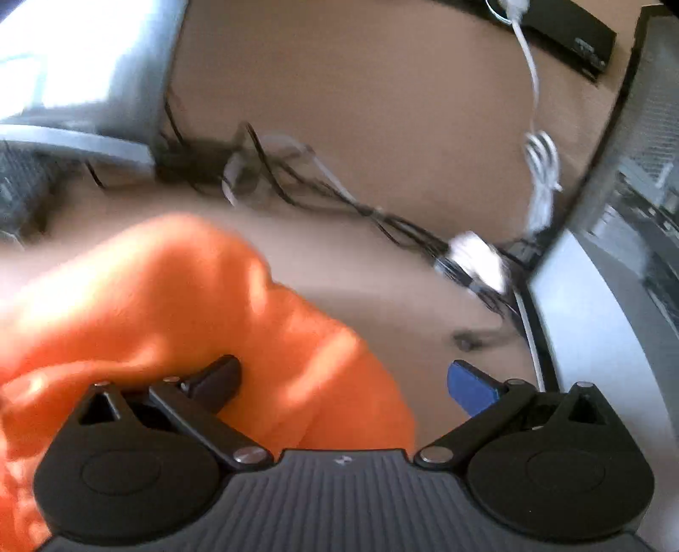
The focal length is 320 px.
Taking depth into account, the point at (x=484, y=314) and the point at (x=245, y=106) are 361 mm apart.
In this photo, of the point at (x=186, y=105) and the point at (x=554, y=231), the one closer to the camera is the point at (x=554, y=231).
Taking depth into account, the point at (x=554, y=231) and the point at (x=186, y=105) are 465 mm apart.
